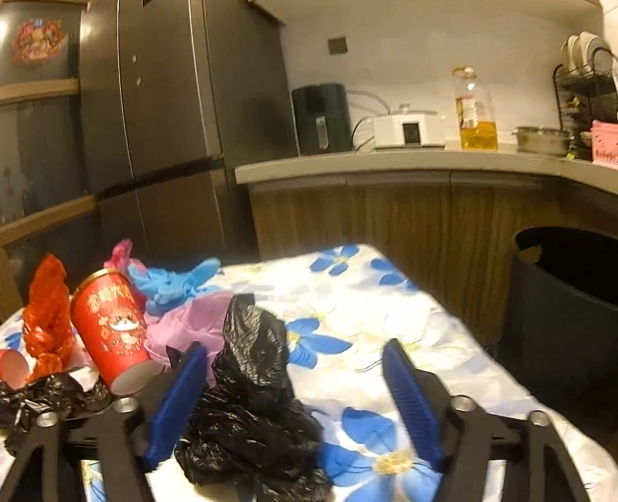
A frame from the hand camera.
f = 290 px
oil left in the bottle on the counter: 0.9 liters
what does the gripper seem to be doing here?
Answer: clearing up stuff on the table
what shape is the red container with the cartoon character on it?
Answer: it's shaped like a cylinder.
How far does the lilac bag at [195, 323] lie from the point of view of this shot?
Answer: 20.1 centimetres.
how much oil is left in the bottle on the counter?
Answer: there's 0.9 liters of oil left in it.
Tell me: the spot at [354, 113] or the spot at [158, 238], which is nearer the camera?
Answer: The spot at [158, 238].
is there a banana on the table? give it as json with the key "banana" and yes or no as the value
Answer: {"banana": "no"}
